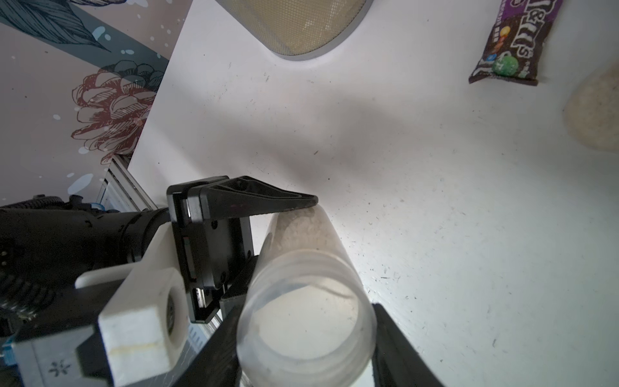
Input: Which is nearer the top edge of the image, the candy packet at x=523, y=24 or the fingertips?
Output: the candy packet at x=523, y=24
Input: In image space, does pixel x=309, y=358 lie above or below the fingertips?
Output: below
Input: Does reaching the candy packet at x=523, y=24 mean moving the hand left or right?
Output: right
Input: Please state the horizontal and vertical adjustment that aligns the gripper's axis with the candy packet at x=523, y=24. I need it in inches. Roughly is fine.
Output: right by 8 inches; up by 5 inches
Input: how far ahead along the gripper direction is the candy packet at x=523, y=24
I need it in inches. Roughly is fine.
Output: roughly 8 inches
